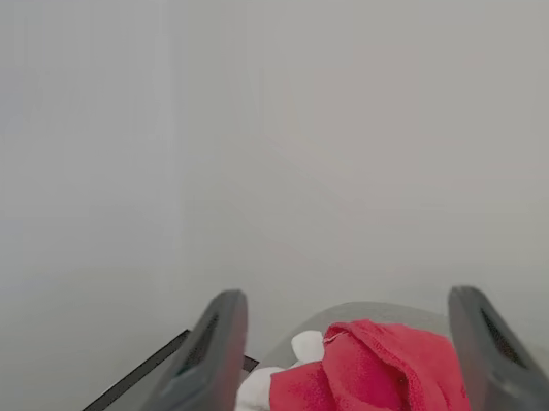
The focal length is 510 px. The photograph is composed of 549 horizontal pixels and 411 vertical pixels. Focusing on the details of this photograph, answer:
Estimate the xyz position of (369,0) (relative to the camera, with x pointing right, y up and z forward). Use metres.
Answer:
(0.088, 0.189, 0.465)

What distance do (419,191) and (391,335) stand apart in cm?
24.6

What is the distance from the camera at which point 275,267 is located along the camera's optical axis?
0.653 meters

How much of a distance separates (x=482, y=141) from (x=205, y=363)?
427 mm

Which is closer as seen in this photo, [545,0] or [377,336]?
[377,336]

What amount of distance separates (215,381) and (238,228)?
0.580 meters

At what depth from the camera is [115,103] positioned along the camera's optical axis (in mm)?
606

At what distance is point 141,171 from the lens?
0.666 m

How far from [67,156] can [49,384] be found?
0.291m

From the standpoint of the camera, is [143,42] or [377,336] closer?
[377,336]

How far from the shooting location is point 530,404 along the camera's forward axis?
2.64 inches

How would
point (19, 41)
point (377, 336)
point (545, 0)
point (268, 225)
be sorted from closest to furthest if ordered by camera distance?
point (377, 336)
point (545, 0)
point (19, 41)
point (268, 225)

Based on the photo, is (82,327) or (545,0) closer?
(545,0)

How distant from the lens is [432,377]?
251mm

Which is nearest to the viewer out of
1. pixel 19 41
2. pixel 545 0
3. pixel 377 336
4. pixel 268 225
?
pixel 377 336

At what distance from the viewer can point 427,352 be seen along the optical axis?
279mm

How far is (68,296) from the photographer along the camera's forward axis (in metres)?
0.643

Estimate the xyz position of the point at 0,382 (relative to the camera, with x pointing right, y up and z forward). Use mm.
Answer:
(-302, -198, 598)

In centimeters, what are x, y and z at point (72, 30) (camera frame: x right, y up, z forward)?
(-19.7, 17.3, 54.0)

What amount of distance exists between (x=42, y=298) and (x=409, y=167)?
437 millimetres

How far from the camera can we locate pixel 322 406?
9.74 inches

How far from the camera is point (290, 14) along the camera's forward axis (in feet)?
1.694

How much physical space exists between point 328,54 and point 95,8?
243 millimetres
